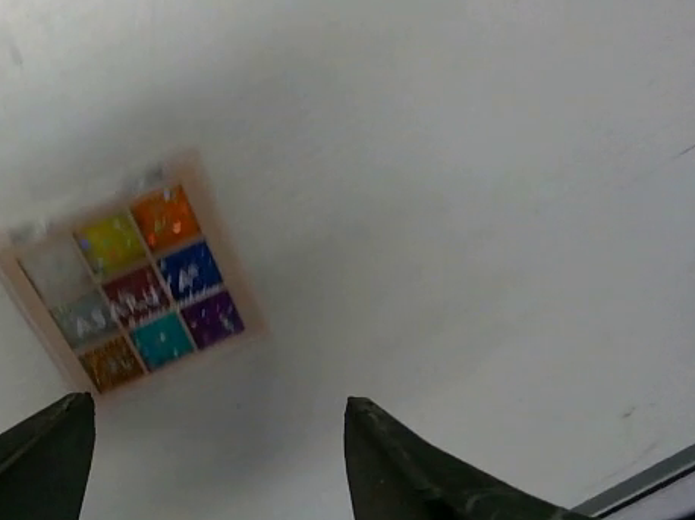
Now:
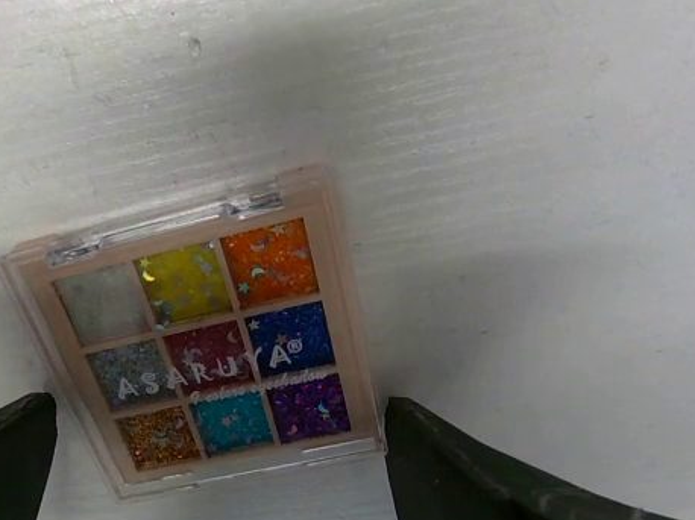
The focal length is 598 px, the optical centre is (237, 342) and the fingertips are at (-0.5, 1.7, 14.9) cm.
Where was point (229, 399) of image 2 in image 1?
[156, 322]
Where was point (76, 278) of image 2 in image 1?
[33, 254]
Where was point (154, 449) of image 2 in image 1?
[109, 375]
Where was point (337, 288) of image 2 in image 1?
[214, 229]
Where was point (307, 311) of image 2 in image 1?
[197, 248]
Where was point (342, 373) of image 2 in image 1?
[229, 288]
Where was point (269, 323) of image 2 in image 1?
[173, 261]
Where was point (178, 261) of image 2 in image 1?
[102, 229]
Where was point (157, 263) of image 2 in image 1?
[88, 233]
